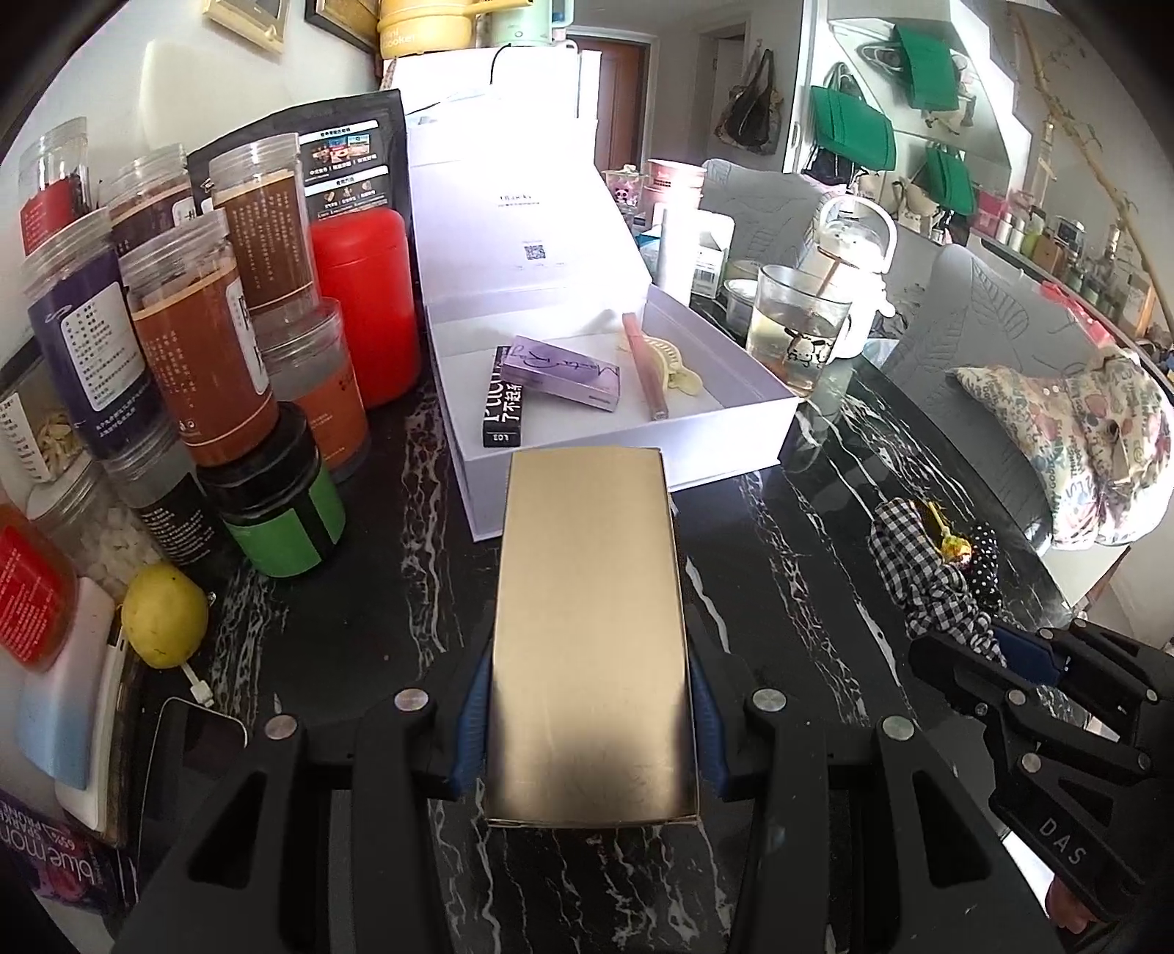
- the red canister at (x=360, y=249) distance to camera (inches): 9.8
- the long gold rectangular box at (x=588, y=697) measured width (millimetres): 43
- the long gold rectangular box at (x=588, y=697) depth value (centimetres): 9.0
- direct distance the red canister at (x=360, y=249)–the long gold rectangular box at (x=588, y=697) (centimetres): 30.6
